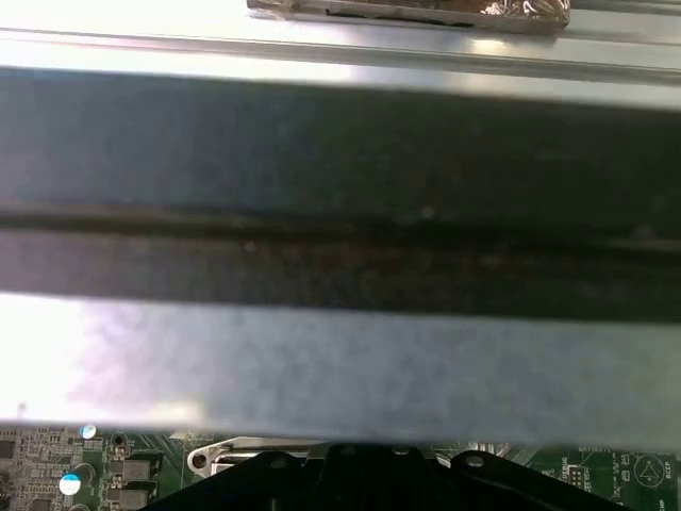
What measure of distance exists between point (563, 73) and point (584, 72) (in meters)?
0.011

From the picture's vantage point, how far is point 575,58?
21.2 cm

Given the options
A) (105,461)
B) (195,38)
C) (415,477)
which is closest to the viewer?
(415,477)

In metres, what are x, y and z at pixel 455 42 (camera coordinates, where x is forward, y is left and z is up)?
(0.211, -0.059, 0.110)

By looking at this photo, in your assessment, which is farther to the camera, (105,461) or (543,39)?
(543,39)

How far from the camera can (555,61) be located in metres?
0.212

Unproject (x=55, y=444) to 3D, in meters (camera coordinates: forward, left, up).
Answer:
(0.161, 0.109, -0.071)

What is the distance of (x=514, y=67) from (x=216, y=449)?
22.4 centimetres

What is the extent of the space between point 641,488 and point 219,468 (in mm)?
166

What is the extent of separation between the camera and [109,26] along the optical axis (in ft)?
0.675

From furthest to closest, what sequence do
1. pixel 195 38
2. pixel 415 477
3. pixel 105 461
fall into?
1. pixel 195 38
2. pixel 105 461
3. pixel 415 477

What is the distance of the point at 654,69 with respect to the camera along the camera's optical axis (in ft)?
0.700

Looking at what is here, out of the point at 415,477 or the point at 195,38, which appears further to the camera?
the point at 195,38

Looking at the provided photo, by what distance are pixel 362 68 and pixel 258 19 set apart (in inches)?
2.26

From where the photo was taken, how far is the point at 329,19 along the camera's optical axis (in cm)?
21.0

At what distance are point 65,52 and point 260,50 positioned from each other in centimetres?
9.5

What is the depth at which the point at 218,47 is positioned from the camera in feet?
0.681

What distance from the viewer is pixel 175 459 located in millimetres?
162

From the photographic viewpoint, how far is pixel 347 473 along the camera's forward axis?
0.335 ft

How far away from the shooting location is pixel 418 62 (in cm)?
21.1

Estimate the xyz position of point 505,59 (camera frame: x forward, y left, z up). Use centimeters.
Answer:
(21.2, -8.5, 10.2)

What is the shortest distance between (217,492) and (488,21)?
0.229 m

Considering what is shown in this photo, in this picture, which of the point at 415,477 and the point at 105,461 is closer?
the point at 415,477
